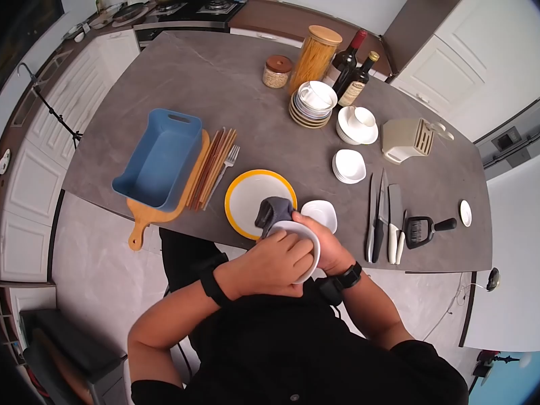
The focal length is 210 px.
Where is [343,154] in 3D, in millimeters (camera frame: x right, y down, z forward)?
(210, -137, 558)

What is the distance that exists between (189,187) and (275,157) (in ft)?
0.82

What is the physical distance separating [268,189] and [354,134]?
0.997 feet

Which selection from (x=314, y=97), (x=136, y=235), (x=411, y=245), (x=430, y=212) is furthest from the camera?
(x=430, y=212)

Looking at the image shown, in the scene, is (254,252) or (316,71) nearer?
(254,252)

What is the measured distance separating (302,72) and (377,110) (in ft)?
1.38

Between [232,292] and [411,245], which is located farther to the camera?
[411,245]

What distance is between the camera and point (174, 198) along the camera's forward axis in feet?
1.47

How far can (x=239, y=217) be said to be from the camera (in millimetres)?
489

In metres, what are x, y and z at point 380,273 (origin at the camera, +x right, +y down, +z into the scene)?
(0.859, 0.566, 1.401)

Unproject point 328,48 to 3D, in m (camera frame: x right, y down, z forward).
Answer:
(0.153, -0.422, 0.438)

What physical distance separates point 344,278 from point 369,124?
17.88 inches

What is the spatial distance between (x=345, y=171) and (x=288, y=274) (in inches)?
14.90

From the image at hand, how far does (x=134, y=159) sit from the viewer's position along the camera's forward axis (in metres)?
0.45

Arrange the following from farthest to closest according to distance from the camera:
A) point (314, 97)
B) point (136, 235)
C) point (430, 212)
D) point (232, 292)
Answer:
point (430, 212)
point (314, 97)
point (136, 235)
point (232, 292)

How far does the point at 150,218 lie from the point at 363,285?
0.53 m

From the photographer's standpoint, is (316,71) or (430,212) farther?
(430,212)

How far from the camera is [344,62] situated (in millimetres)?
485

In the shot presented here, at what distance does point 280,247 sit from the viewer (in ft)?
1.04

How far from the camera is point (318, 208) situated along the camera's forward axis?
528 millimetres

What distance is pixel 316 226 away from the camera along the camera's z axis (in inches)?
13.33

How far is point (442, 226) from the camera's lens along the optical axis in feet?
1.50

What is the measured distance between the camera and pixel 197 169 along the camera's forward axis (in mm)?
527
